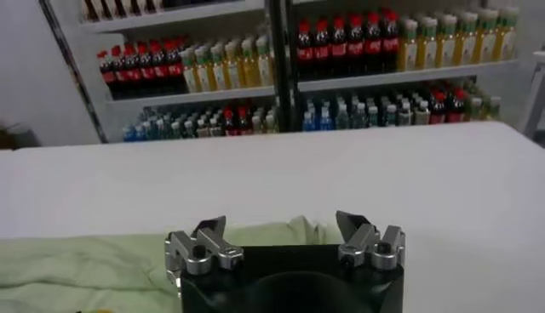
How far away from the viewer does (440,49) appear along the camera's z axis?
3.735 ft

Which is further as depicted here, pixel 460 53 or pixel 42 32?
pixel 42 32

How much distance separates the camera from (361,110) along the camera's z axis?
1.274 metres

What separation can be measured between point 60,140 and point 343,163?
2.740 metres

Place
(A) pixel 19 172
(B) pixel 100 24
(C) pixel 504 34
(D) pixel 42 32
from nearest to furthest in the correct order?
1. (A) pixel 19 172
2. (C) pixel 504 34
3. (B) pixel 100 24
4. (D) pixel 42 32

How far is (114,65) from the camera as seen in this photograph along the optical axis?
135.8 cm

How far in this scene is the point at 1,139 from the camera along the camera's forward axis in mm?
2285

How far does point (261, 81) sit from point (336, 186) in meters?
0.964

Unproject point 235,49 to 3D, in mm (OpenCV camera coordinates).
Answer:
(-182, -498, 1275)

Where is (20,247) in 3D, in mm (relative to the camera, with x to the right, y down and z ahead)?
(-364, 125, 400)

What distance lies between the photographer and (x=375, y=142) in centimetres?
53.7

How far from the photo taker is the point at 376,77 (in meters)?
1.191

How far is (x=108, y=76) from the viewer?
1385 millimetres

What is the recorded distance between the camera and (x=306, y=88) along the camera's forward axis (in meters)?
1.244

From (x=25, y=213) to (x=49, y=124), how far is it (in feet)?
7.789

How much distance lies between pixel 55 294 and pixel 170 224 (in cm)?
14.5

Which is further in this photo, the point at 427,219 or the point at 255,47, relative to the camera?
the point at 255,47

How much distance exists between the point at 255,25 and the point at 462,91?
1031 mm

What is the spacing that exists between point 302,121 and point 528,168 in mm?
1000

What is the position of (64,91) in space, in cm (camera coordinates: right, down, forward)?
(-162.4, -52.5, 214.9)

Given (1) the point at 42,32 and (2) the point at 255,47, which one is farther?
(1) the point at 42,32

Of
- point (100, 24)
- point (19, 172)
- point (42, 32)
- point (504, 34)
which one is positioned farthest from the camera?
point (42, 32)

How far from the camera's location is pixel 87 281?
1.085 feet
